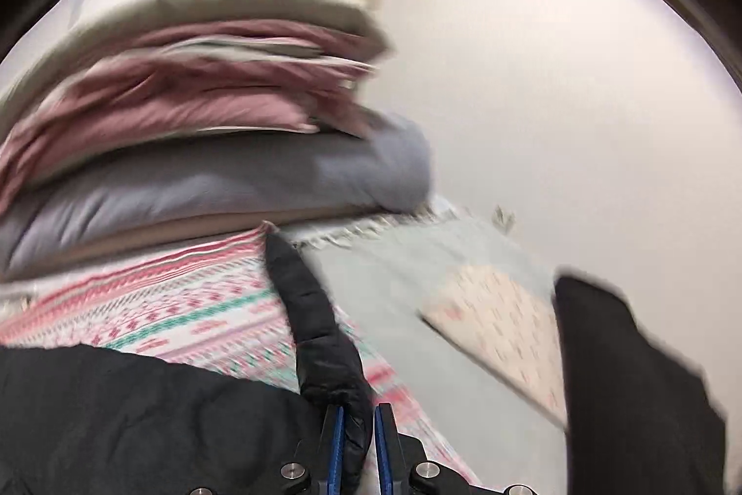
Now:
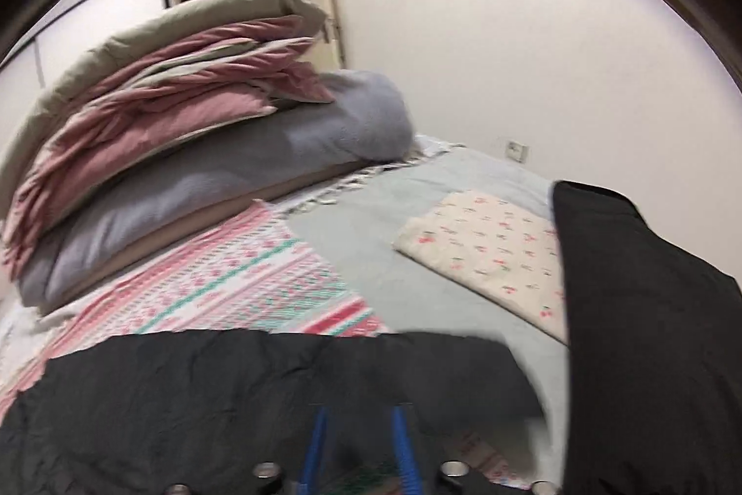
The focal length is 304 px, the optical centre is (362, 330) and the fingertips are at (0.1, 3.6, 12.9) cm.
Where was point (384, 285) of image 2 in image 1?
[413, 356]
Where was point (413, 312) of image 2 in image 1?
[441, 390]
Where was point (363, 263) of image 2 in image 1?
[388, 326]
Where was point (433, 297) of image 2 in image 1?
[458, 376]
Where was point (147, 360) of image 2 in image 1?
[125, 386]
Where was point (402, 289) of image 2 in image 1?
[430, 363]
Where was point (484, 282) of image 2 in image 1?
[503, 366]
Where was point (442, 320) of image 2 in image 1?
[466, 401]
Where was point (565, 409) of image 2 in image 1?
[564, 485]
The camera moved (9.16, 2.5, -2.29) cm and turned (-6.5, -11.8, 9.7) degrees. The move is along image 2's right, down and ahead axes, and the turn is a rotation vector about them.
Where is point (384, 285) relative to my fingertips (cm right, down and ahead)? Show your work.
In image 1: (413, 356)
Lens distortion: small
Without the rotation = (413, 356) rotated by (6.5, 11.8, -9.7) degrees = (481, 307)
Disparity in x = 481 − 384 = 97 px
Pixels from centre = 481 − 362 = 119 px
Depth = (focal length × move right − pixels from centre × move ahead) / disparity = (304 × 9.16 − 119 × (-2.29)) / 97 = (2784.64 − (-272.51)) / 97 = 3057.15 / 97 = 31.5 cm
Right of the camera = (x − centre x) × depth / focal length = (384 − 362) × 31.5 / 304 = 2.3 cm
Down from the camera = (y − centre y) × depth / focal length = (285 − 330) × 31.5 / 304 = -4.7 cm
Offset = (right, down, depth) − fingertips = (2.3, -4.7, 31.5) − (0.1, 3.6, 12.9) = (2.2, -8.3, 18.6) cm
Between the fingers? no
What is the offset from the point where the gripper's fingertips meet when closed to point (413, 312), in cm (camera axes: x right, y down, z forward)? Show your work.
In image 1: (441, 390)
Lens distortion: small
Without the rotation = (441, 390) rotated by (6.5, 11.8, -9.7) degrees = (518, 338)
Disparity in x = 518 − 413 = 105 px
Pixels from centre = 518 − 362 = 156 px
Depth = (focal length × move right − pixels from centre × move ahead) / disparity = (304 × 9.16 − 156 × (-2.29)) / 105 = (2784.64 − (-357.24)) / 105 = 3141.88 / 105 = 29.9 cm
Right of the camera = (x − centre x) × depth / focal length = (413 − 362) × 29.9 / 304 = 5.0 cm
Down from the camera = (y − centre y) × depth / focal length = (312 − 330) × 29.9 / 304 = -1.8 cm
Offset = (right, down, depth) − fingertips = (5.0, -1.8, 29.9) − (0.1, 3.6, 12.9) = (4.9, -5.4, 17.0) cm
Between the fingers? no
